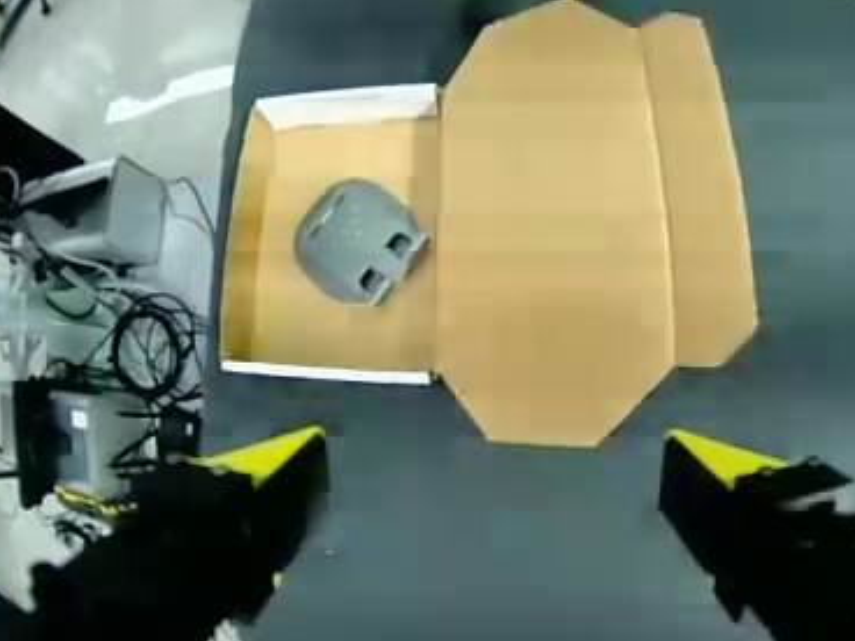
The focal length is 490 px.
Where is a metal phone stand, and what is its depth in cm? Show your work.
Position in the image: (358, 240)
Edges: (318, 287), (396, 197)
Apparent size = sqrt((396 - 318)^2 + (287 - 197)^2) = 119 px
Physical size: about 8.3 cm
Depth = focal length * physical size / apparent size = 490 * 8.3 / 119 = 34.2 cm
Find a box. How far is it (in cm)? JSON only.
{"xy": [272, 296], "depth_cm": 33.3}
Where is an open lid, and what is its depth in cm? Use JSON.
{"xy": [584, 217], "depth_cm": 25.0}
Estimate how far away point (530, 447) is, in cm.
30.4
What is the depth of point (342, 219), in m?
0.326
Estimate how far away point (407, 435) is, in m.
0.308
